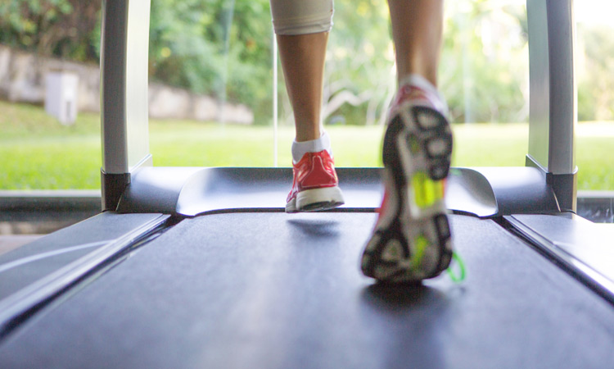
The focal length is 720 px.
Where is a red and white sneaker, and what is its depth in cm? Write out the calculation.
Location: (413, 191)
Opposite edges: (404, 281), (422, 88)
Size in pixels = sqrt((422 - 404)**2 + (281 - 88)**2) = 194 px
Actual size ~ 25.2 cm
Depth = focal length * actual size / size in pixels = 720 * 25.2 / 194 = 93.5 cm
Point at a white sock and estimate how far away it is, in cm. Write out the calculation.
Location: (311, 147)
Opposite edges: (292, 152), (330, 141)
Size in pixels = sqrt((330 - 292)**2 + (152 - 141)**2) = 40 px
Actual size ~ 7.5 cm
Depth = focal length * actual size / size in pixels = 720 * 7.5 / 40 = 135.0 cm
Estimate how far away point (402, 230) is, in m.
0.940
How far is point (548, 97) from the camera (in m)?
1.655
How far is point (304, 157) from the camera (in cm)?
136.8
